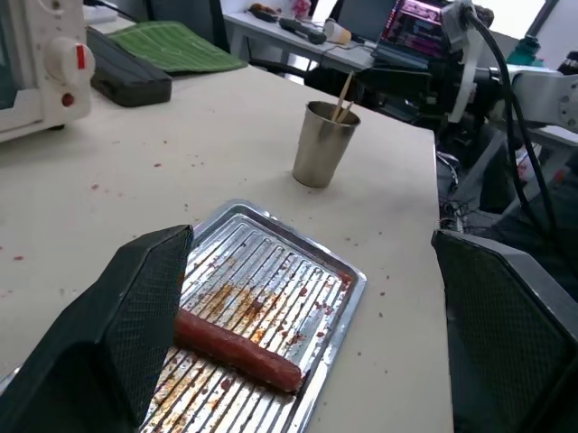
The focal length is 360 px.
How far is the point at (442, 345) from where the picture was taken, in m? Leave out the unit.
=> 0.276
Please report the distance between the lens and the point at (416, 384). Use m. Leave out the unit.
=> 0.241
How much extra depth does the point at (377, 234) have over the point at (547, 283), in m? Leave out the unit.
=> 0.309
Along the viewing direction, how far away is the point at (146, 221), in m? Leave out the unit.
=> 0.287
Say how far the point at (547, 283) is from the point at (377, 234). Use m. Leave out the unit.
=> 0.313
Please tell me the depth of the point at (240, 227) as seen from the camera. Use m. Leave out the unit.
=> 0.315
Need depth of the point at (208, 402) from the camera. Use m. Leave out the unit.
=> 0.195
